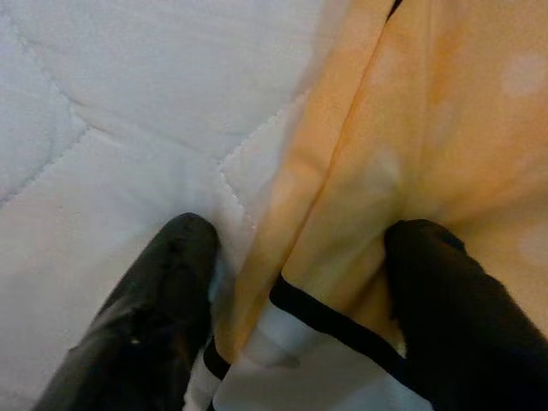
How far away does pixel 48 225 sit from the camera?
0.330 ft

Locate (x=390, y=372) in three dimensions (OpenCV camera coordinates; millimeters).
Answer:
(30, 44, 89)

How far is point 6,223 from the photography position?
0.100m

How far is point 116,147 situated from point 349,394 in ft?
0.308

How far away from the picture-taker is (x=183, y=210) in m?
0.103

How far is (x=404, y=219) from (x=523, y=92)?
0.137 feet

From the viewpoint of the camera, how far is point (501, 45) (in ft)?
0.269

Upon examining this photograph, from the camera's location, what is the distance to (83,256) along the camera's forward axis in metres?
0.102

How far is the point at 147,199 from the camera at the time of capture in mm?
102

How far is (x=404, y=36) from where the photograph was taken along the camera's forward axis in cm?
8.2

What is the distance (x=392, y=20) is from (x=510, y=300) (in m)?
0.067

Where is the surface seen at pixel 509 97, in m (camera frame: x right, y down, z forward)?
(0.059, -0.026, 0.085)

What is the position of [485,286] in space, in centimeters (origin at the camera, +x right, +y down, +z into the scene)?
(4.2, 1.6, 6.8)

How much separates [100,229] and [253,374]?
0.197 ft

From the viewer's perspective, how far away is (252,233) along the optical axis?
97 mm

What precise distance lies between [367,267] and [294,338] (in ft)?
0.087

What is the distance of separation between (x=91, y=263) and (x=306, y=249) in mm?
65

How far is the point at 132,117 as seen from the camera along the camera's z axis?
95 millimetres
